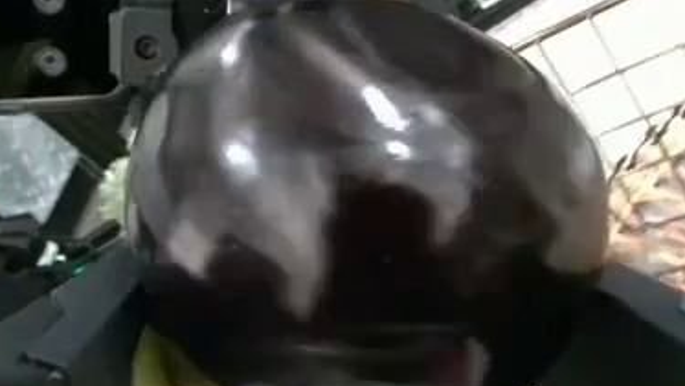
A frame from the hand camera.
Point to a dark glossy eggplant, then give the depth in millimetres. (362,236), 63mm
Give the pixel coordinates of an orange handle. I can't answer that: there isn't an orange handle in the photo.
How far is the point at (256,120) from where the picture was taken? 64mm
